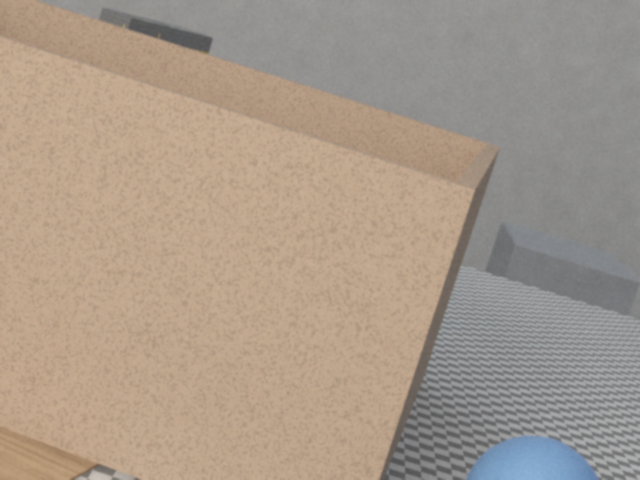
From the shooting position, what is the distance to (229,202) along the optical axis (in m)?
0.484

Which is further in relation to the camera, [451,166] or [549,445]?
[451,166]

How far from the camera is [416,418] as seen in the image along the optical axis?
0.711 meters

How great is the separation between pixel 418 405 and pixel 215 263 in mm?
288

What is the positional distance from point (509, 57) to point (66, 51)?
3857 mm

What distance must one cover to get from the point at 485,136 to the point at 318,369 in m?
4.150

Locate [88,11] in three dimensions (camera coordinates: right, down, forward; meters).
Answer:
(-0.816, -0.805, 4.002)

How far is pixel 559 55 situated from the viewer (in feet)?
14.925

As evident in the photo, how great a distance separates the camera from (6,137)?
49.9 cm

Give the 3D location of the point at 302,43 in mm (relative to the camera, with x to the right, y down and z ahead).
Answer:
(-65, -734, 4246)

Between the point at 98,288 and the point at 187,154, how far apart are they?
73 millimetres

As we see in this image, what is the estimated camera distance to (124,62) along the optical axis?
78.7 centimetres

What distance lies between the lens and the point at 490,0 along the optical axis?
4405mm

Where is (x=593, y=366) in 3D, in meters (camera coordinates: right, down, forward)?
(0.238, 0.110, 0.989)

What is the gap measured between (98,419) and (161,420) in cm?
3.0

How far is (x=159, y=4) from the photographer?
13.330ft

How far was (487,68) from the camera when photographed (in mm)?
4479

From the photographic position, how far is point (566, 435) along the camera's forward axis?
2.526 feet

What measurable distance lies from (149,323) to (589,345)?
2.159ft
